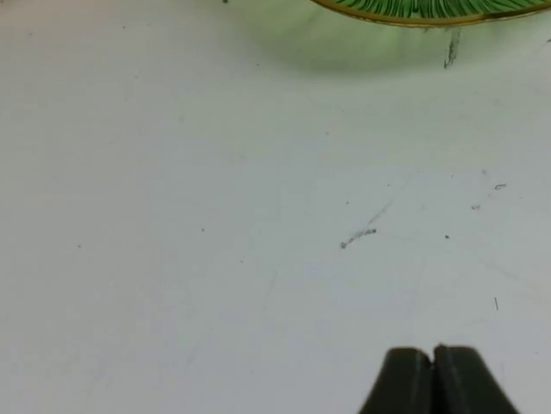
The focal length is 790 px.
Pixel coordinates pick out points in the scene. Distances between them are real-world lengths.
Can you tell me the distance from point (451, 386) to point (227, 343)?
0.25 m

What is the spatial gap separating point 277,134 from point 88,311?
114 millimetres

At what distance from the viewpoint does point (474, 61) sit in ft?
1.12

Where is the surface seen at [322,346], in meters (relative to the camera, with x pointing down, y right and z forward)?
(0.058, 0.019, 0.328)

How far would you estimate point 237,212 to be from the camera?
0.36 m

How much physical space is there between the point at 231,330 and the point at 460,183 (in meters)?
0.12

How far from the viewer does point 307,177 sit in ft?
1.16

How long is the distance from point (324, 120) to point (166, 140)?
0.08 metres

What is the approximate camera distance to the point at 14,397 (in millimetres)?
370

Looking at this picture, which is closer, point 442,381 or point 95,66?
point 442,381

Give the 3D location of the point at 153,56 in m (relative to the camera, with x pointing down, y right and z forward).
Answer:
(-0.073, -0.059, 0.400)

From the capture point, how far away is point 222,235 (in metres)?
0.36

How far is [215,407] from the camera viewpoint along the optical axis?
0.34m

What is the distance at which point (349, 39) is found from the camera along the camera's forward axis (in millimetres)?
367

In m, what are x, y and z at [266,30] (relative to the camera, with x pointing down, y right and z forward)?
(-0.084, -0.004, 0.383)

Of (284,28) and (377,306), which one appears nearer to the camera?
(377,306)

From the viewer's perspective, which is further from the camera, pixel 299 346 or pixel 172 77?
pixel 172 77

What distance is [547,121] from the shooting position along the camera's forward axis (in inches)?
12.71

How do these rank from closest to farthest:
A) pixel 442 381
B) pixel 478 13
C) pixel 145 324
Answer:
1. pixel 442 381
2. pixel 478 13
3. pixel 145 324

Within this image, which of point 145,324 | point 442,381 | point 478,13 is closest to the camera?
point 442,381

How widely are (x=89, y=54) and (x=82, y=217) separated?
0.279 ft

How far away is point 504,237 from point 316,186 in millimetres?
86

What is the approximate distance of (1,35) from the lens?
434 millimetres
